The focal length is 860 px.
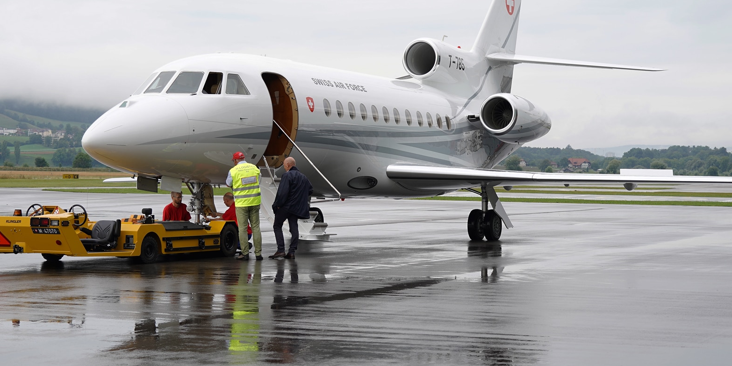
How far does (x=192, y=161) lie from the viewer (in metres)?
15.0

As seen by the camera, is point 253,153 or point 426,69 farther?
point 426,69

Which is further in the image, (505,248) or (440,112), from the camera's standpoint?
(440,112)

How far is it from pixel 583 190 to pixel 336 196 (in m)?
57.1

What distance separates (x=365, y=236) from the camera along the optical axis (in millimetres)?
20958

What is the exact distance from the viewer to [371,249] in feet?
56.4

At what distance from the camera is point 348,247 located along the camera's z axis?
17.9 m

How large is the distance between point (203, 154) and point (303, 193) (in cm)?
188

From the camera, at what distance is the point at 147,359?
6.59 meters

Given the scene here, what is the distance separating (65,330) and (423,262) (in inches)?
301

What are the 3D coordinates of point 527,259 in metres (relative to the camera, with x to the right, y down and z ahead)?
(2.88, 1.37, 15.21)

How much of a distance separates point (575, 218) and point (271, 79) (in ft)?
53.2

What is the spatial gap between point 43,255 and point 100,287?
3570 millimetres

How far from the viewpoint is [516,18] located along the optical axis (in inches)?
1033

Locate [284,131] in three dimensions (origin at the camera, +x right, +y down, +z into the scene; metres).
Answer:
(-1.56, -0.99, 16.47)

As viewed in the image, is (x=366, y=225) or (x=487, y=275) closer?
(x=487, y=275)

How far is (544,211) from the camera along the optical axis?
35.8m

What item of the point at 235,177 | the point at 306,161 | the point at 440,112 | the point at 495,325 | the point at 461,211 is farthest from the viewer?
the point at 461,211

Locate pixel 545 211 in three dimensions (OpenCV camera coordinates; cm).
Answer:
(744, 119, 3535)

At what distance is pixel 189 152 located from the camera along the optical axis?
14.8 m

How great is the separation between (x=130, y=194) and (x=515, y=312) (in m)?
48.7

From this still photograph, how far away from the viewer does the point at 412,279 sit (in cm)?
1197

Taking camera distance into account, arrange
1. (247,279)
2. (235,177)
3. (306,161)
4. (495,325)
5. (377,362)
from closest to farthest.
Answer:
(377,362)
(495,325)
(247,279)
(235,177)
(306,161)
